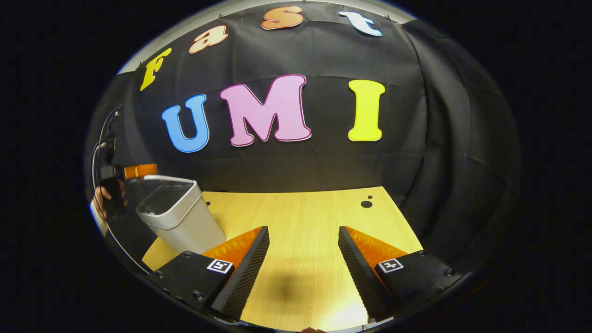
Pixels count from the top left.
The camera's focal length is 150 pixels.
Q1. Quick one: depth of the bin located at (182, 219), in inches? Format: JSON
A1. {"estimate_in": 11.4}

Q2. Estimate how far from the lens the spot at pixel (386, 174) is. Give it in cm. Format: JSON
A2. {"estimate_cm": 69.1}

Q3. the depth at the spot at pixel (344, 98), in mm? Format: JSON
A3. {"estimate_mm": 505}

